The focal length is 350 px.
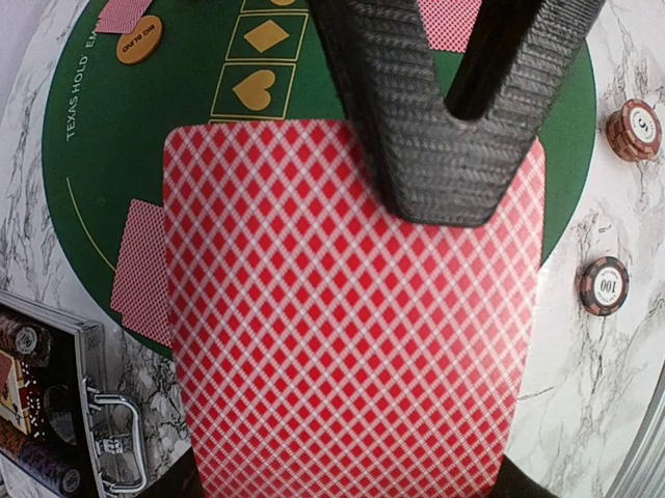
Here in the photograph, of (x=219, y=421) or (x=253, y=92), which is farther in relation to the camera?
(x=253, y=92)

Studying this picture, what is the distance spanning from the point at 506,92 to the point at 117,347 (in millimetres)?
299

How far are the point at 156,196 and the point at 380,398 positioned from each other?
9.12 inches

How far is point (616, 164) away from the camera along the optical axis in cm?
19.2

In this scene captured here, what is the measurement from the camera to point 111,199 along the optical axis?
0.765 ft

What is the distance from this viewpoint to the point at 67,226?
24.0cm

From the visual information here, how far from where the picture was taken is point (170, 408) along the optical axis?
23.5 cm

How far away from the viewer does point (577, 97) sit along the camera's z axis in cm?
19.2

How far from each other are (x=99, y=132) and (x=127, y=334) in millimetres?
169

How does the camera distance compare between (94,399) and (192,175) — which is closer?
(192,175)

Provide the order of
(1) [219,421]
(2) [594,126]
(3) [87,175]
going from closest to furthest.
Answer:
(1) [219,421]
(2) [594,126]
(3) [87,175]

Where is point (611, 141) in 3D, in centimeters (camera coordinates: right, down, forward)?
(19.5, -8.2, 18.9)

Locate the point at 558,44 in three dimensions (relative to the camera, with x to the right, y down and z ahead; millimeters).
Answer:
(32, -30, 37)

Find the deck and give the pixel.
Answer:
[343,332]

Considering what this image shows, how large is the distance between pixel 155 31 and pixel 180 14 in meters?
0.03

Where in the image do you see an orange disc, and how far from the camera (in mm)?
(138, 39), 225 mm

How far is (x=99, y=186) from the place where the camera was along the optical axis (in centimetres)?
23.5

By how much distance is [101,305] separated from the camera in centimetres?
23.7

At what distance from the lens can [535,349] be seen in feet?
0.67
